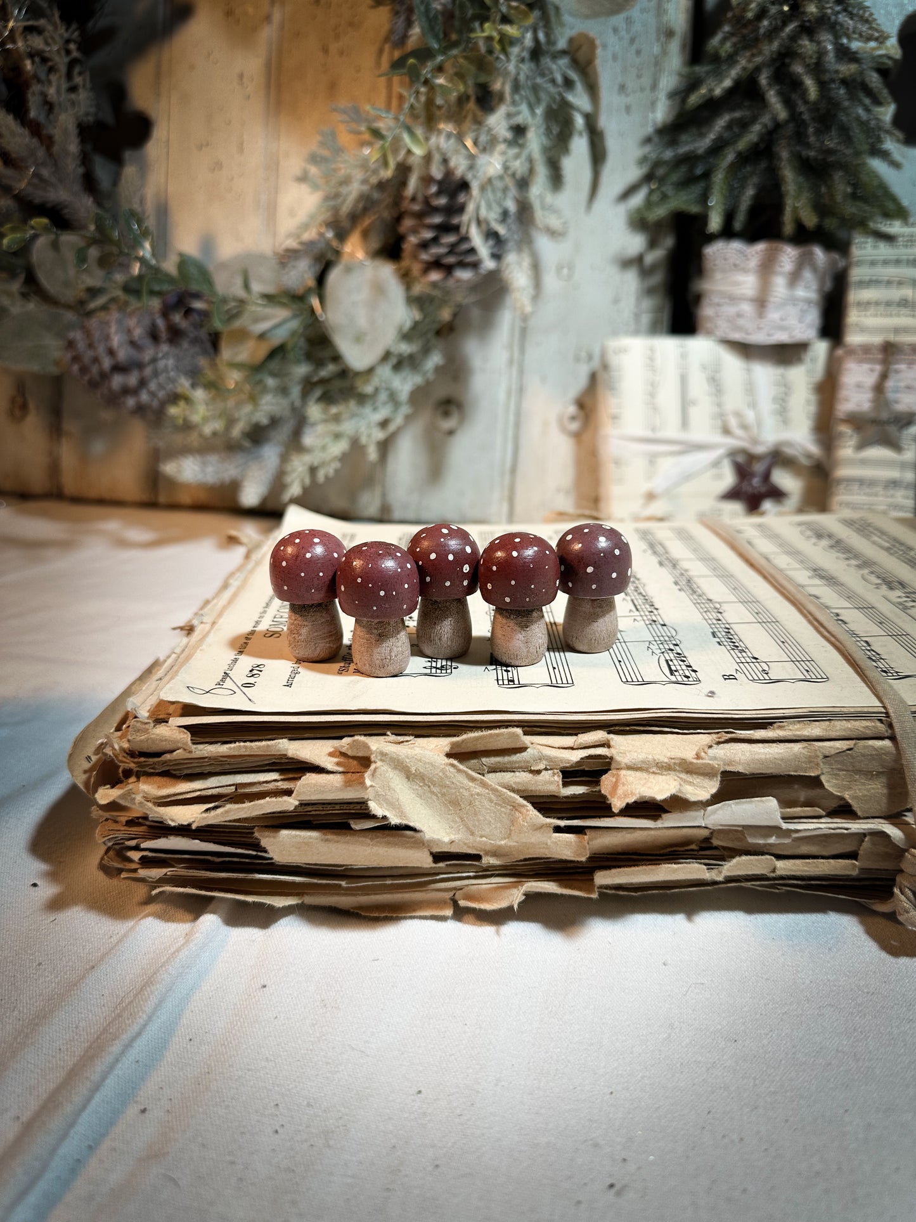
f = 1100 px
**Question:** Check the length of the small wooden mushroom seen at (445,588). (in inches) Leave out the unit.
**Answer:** 1.8

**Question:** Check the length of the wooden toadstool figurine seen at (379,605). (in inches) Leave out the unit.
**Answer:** 1.7

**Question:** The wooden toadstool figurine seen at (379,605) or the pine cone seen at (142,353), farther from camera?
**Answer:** pine cone

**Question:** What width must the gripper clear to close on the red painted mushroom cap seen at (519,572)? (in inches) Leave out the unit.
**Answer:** 1.1

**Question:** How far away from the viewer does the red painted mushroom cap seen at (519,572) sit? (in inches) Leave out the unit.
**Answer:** 14.2

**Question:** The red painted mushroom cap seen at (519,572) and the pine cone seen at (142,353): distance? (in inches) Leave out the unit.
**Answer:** 12.4

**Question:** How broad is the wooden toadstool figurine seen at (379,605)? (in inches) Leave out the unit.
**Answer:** 1.0

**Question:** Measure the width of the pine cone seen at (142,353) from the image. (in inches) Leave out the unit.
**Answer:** 2.3

